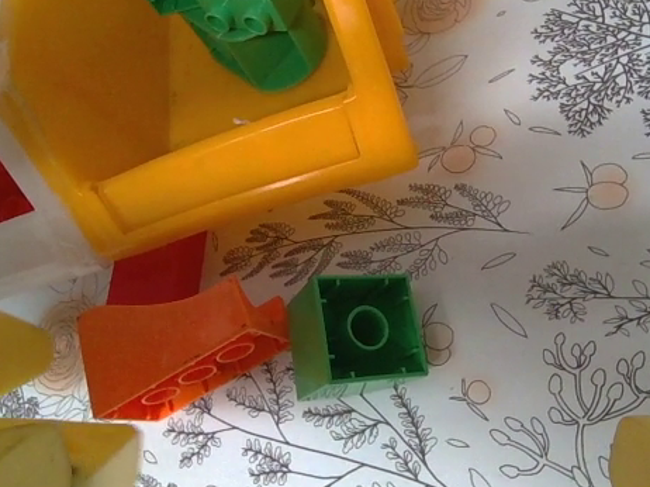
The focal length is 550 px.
Prompt: Knock the green lego near (x=355, y=325) into the curved orange lego near (x=152, y=358): which way does the curved orange lego near (x=152, y=358) go on camera, left or right?
Response: left

Prompt: Which direction, left or right, would a camera pan that heads toward the curved orange lego near (x=152, y=358)?
Response: left

Prompt: If I flick the orange-yellow container near (x=86, y=90) sideways toward whichever left-or-right border of the image is farthest, does it go right or left?
Response: right

Prompt: Which side should I shove the orange-yellow container near (x=86, y=90) from, left or right, so it slides out of the frame across the more distant side edge?
Response: left

